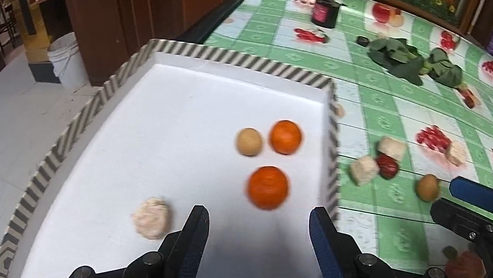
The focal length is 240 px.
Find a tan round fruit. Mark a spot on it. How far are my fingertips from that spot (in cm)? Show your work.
Where the fingertips would meet: at (257, 218), depth ≈ 13.1 cm
Tan round fruit: at (249, 142), depth ≈ 20.8 cm
Forward = object depth - fingertip depth = 20.8 - 13.1 = 7.7 cm
Right of the fingertips ≈ -0.7 cm
Down from the fingertips ≈ -4.6 cm
Straight-line distance = √(forward² + right² + down²) = √(7.7² + (-0.7)² + (-4.6)²) = 9.0 cm
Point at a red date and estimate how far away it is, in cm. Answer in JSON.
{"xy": [387, 165], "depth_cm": 22.0}
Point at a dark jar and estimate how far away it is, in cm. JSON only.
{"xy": [324, 11], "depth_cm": 42.8}
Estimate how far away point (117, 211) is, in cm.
16.7
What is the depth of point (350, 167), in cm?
23.3
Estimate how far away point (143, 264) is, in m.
0.072
